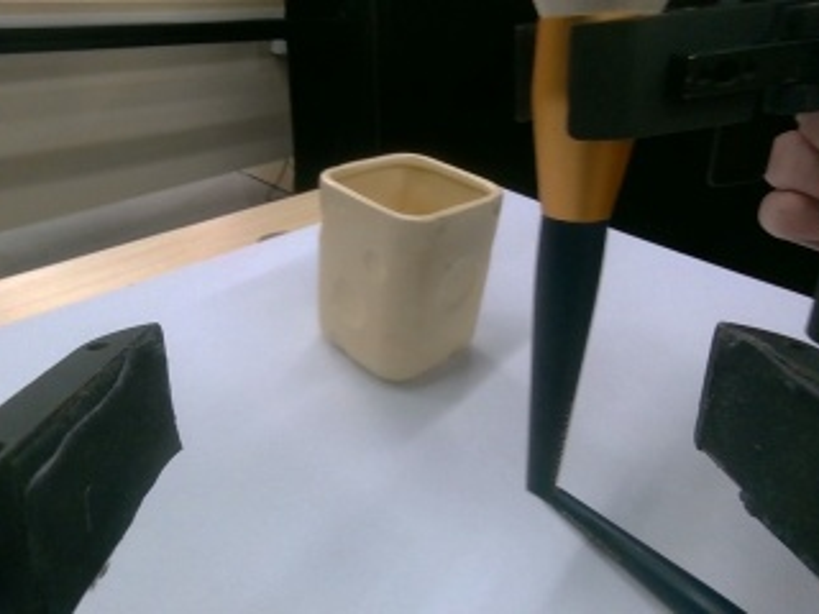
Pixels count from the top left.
Measured across, the beige square cup comes to four inches.
Between the beige square cup and the brush handle, the one that lies farther from the camera is the beige square cup.
The real-world length of the beige square cup comes to approximately five inches.
